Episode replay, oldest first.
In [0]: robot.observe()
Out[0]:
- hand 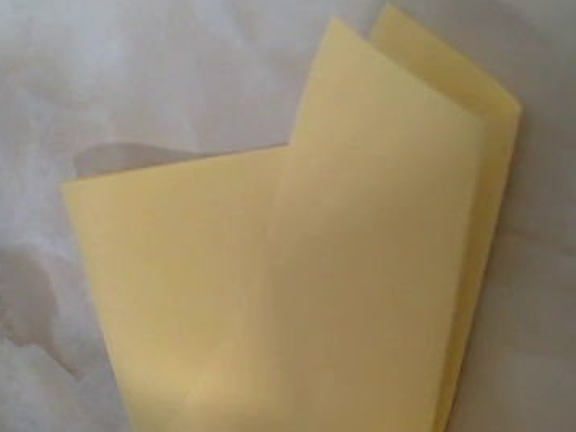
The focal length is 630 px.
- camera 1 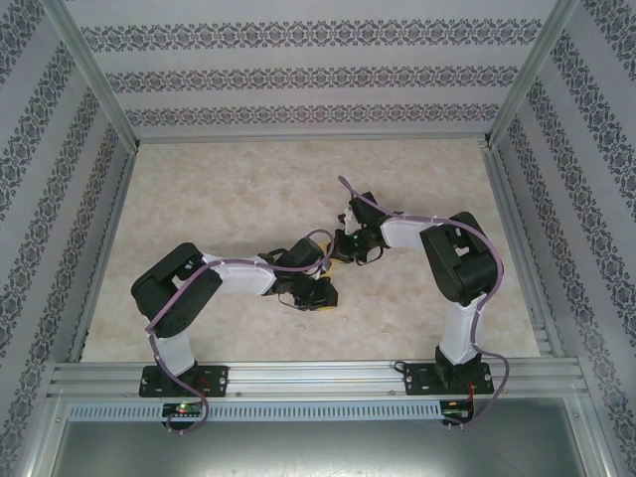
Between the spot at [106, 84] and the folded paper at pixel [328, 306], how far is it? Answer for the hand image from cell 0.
Straight line: 2.0 inches.
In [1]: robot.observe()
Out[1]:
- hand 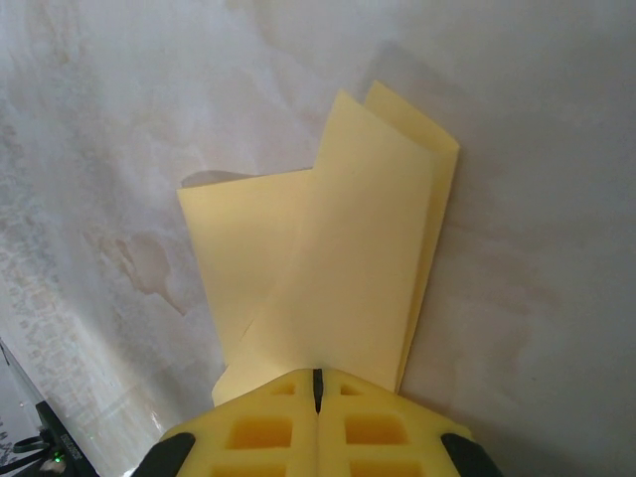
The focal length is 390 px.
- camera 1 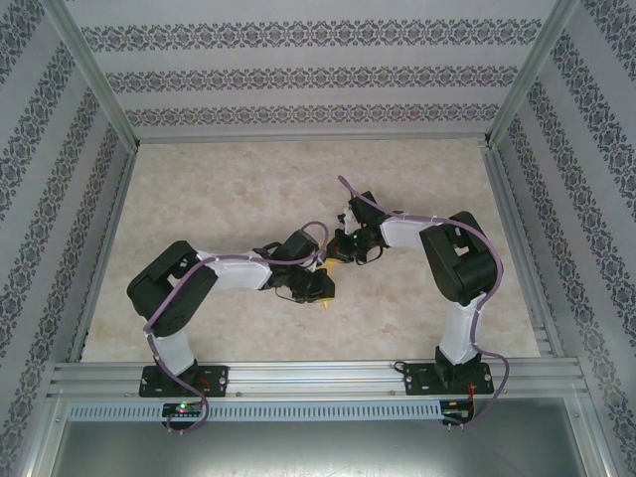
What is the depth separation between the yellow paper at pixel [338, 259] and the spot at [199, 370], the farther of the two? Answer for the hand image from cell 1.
My estimate is 2.5 inches.
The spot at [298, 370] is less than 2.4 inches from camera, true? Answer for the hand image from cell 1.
no
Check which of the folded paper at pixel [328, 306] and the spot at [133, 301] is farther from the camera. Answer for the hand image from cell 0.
The spot at [133, 301] is the farther one.
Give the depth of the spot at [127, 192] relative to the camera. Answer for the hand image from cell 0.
4.0 inches from the camera.
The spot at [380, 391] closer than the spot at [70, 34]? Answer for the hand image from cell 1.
yes
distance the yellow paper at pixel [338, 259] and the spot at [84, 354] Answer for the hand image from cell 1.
Just about 9.7 inches.
